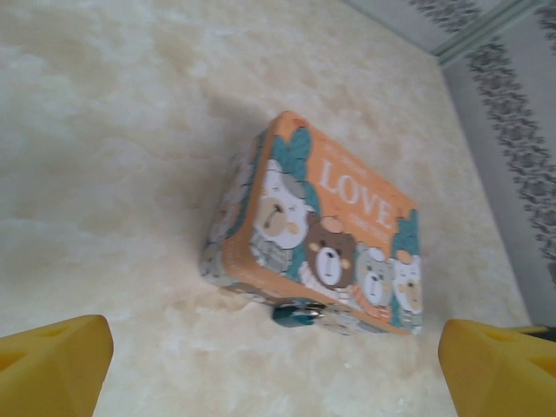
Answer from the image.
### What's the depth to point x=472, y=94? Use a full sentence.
The camera sees point x=472, y=94 at a depth of 0.745 metres.

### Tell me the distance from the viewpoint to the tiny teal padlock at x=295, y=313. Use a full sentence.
The distance between the lens and the tiny teal padlock at x=295, y=313 is 0.261 metres.

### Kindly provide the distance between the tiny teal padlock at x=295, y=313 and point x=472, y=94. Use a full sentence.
The tiny teal padlock at x=295, y=313 and point x=472, y=94 are 0.725 metres apart.

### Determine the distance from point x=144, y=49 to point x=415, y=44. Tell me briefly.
Straight-line distance, point x=144, y=49 to point x=415, y=44: 0.660 metres.

